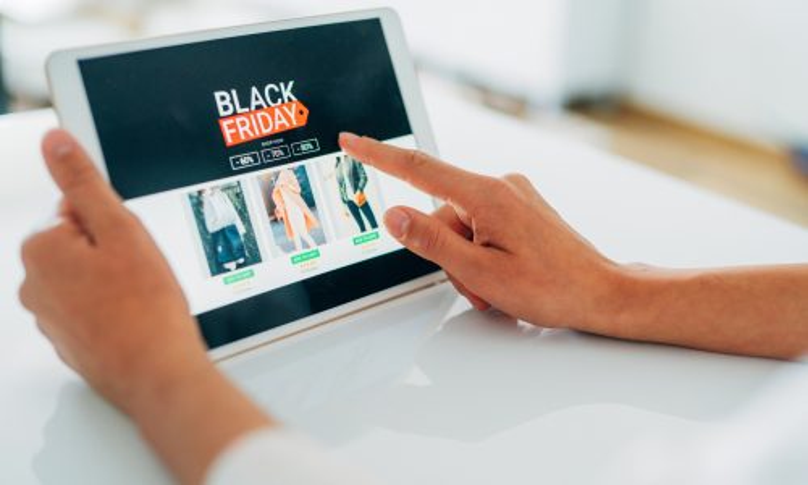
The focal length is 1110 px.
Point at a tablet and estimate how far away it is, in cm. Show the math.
Location: (257, 162)
Opposite edges: (76, 49), (435, 282)
Apparent size = sqrt((435 - 76)^2 + (282 - 49)^2) = 428 px
Physical size: about 23.5 cm
Distance = focal length * physical size / apparent size = 1110 * 23.5 / 428 = 60.9 cm
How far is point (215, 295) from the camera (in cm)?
58.6
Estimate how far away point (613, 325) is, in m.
0.616
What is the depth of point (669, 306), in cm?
61.3
